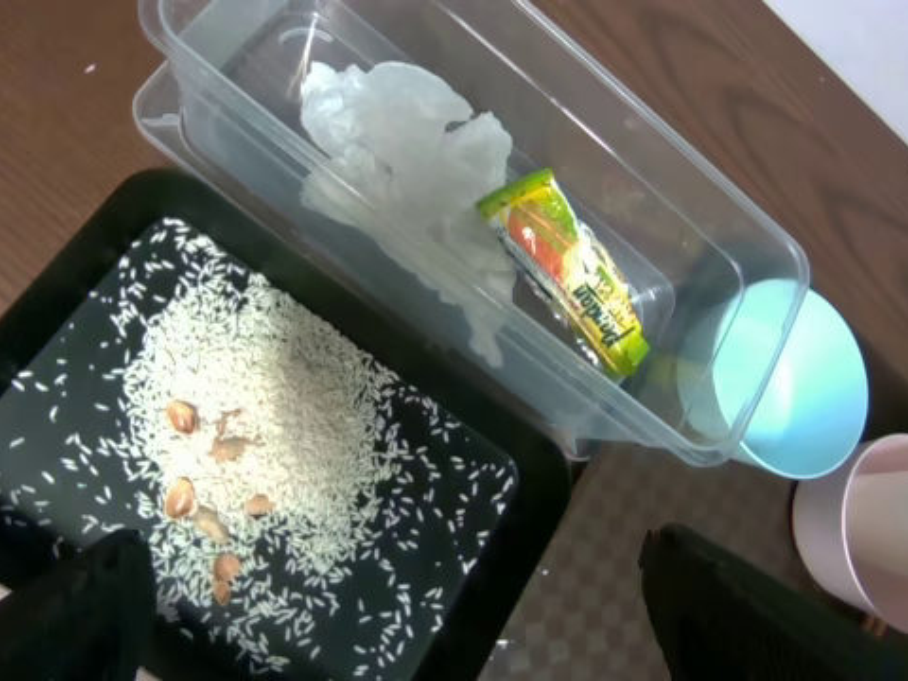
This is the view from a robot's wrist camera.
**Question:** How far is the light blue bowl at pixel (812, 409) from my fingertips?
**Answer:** 407 mm

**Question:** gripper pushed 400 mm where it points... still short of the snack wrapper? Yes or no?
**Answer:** no

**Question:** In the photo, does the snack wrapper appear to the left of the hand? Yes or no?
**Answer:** no

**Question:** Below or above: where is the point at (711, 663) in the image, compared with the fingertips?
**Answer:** below

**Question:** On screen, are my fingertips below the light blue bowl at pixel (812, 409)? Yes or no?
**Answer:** yes

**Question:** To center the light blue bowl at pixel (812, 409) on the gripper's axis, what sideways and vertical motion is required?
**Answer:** right: 273 mm, then down: 142 mm

